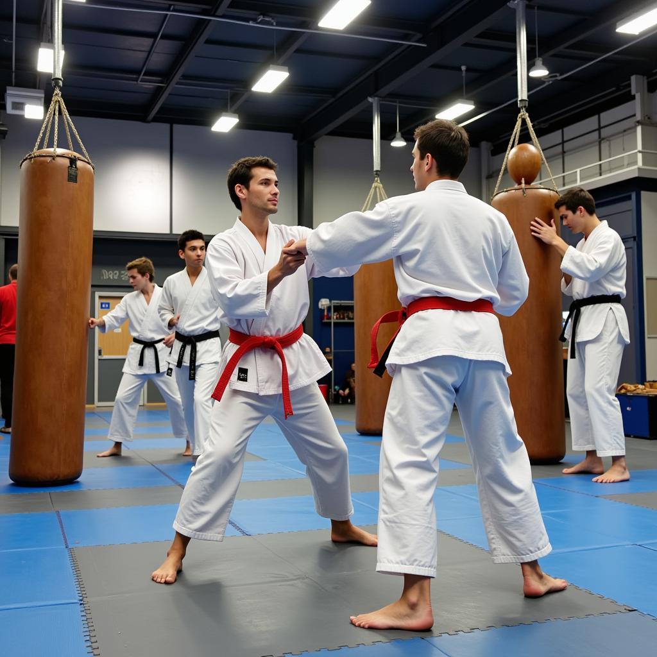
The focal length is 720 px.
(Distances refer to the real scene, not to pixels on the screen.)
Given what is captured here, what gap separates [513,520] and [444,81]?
10.4 m

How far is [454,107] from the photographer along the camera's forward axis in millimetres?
10828

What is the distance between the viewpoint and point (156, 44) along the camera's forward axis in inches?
391

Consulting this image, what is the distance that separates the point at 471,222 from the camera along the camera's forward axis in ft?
7.62

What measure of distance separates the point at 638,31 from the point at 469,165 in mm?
6614

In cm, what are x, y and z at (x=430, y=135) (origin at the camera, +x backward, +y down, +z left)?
(-239, -64, -34)

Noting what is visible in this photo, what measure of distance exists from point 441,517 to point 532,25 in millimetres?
8128

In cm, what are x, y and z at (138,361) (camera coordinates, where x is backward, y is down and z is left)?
(-624, 29, 164)

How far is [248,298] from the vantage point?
2.59 metres

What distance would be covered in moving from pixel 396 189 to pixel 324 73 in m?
3.36

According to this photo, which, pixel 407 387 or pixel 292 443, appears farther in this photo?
pixel 292 443

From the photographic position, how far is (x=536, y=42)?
31.4 ft

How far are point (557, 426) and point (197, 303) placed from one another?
9.16 ft

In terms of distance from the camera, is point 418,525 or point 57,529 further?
point 57,529

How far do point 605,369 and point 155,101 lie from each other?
9441 millimetres

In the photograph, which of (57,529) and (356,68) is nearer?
(57,529)

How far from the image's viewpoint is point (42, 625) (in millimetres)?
2156

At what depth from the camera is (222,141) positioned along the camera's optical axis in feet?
43.5

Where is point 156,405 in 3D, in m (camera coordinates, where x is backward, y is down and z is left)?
(-12.64, 1.34, 3.02)

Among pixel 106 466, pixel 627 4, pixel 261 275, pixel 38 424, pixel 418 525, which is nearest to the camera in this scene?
pixel 418 525

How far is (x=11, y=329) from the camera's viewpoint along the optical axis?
7988 millimetres

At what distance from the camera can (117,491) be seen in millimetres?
4449

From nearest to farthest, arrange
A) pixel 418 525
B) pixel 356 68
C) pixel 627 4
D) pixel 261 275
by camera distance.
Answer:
pixel 418 525 < pixel 261 275 < pixel 627 4 < pixel 356 68
